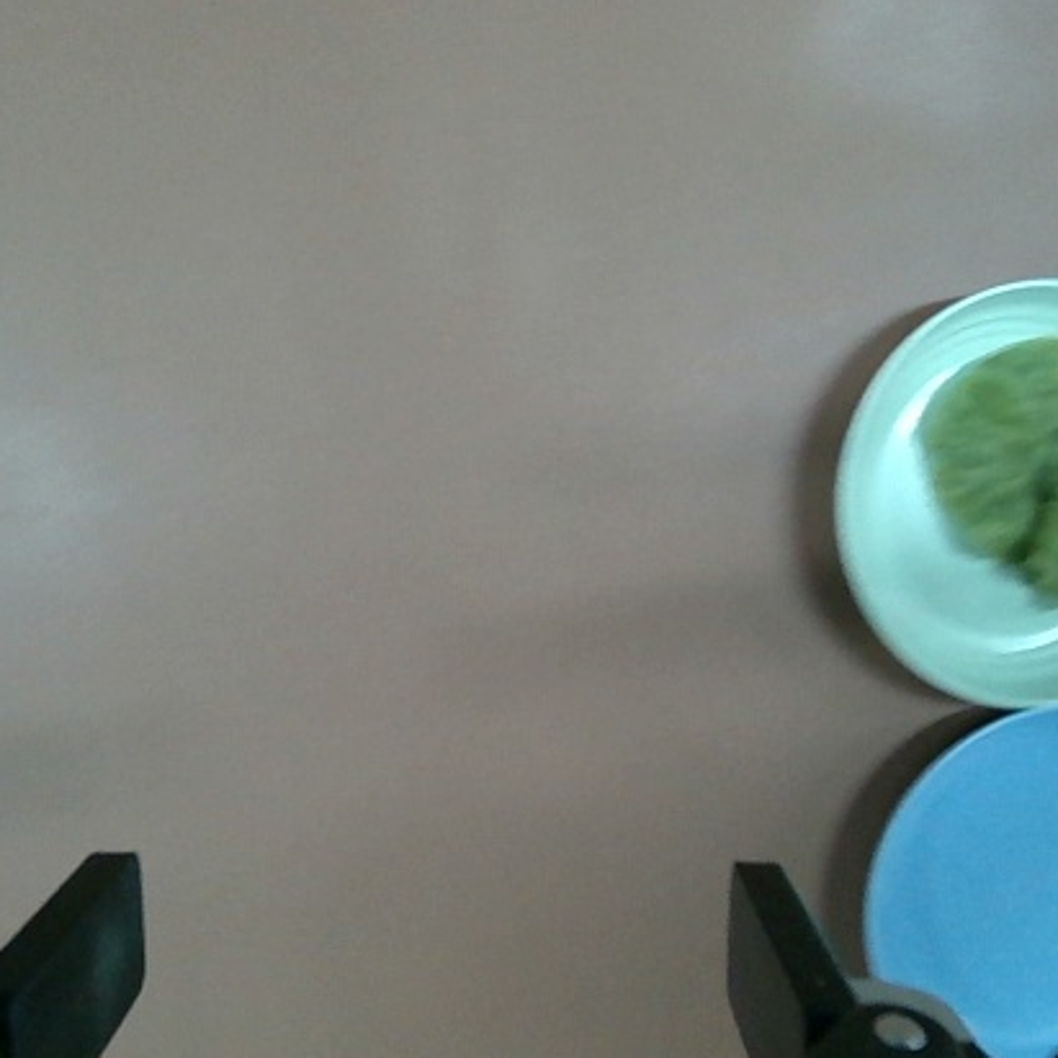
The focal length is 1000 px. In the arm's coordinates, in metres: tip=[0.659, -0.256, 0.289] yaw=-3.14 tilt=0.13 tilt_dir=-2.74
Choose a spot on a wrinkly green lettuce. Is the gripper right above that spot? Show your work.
Wrinkly green lettuce: pixel (1020, 431)
Where the gripper would land: (403, 646)
Gap right in the picture: about 0.289 m
Gap up in the picture: about 0.095 m
Picture right, in the arm's axes = (cos(yaw), sin(yaw)) = (cos(-3.14), sin(-3.14)) = (-1.000, -0.002)
Picture up, in the arm's axes = (-sin(yaw), cos(yaw)) = (0.002, -1.000)
Move = gap right * picture right + gap up * picture up = 0.289 * (-1.000, -0.002) + 0.095 * (0.002, -1.000) = (-0.289, -0.096) m
Target = tip + move = (0.659, -0.256) + (-0.289, -0.096) = (0.370, -0.352) m
Distance to move = sqrt((-0.289)^2 + (-0.096)^2) = 0.305 m
Lined up (within 0.02 m)? 0.305 >= 0.02, so no
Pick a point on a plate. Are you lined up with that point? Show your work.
Plate: pixel (946, 606)
Where the gripper would land: (403, 646)
Gap right in the picture: about 0.259 m
Gap up in the picture: about 0.012 m
Picture right, in the arm's axes = (cos(yaw), sin(yaw)) = (cos(-3.14), sin(-3.14)) = (-1.000, -0.002)
Picture up, in the arm's axes = (-sin(yaw), cos(yaw)) = (0.002, -1.000)
Move = gap right * picture right + gap up * picture up = 0.259 * (-1.000, -0.002) + 0.012 * (0.002, -1.000) = (-0.259, -0.013) m
Target = tip + move = (0.659, -0.256) + (-0.259, -0.013) = (0.400, -0.269) m
Distance to move = sqrt((-0.259)^2 + (-0.013)^2) = 0.259 m
Lined up (within 0.02 m)? 0.259 >= 0.02, so no
